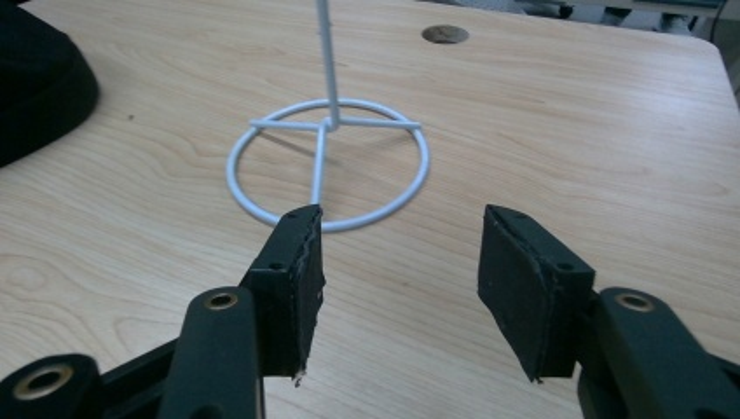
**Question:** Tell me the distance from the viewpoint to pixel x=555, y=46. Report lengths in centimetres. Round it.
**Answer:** Close to 37 centimetres.

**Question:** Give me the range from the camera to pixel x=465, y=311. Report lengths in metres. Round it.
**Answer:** 0.18 metres from the camera.

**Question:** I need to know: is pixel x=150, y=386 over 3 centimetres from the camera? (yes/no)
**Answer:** Yes.

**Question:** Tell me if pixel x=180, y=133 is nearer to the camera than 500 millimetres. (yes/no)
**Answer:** Yes.

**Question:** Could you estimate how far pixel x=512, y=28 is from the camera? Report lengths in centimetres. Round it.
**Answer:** 40 centimetres from the camera.

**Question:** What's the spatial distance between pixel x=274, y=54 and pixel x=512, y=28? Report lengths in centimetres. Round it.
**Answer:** Just about 25 centimetres.

